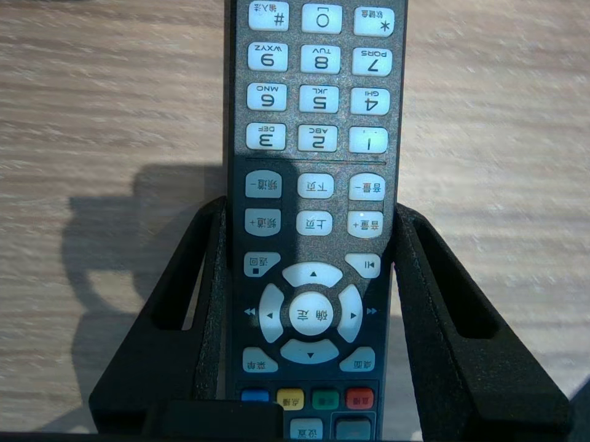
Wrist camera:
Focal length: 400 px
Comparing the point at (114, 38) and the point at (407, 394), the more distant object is the point at (407, 394).
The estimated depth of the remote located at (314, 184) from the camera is 12.9 centimeters.
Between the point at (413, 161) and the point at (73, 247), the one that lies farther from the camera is the point at (413, 161).
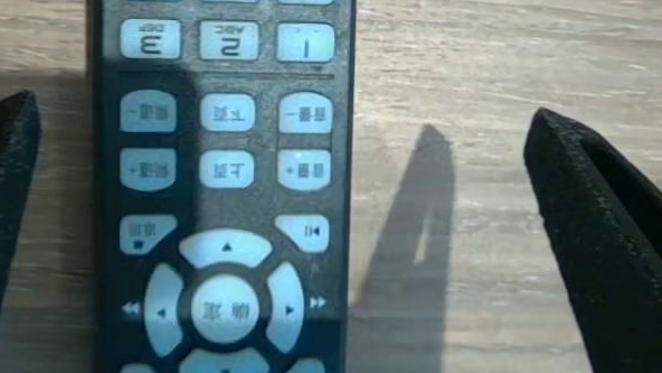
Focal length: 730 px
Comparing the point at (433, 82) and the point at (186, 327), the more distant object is the point at (433, 82).
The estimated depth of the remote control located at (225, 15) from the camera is 13.1 centimeters.
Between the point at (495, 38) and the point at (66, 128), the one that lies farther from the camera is the point at (495, 38).
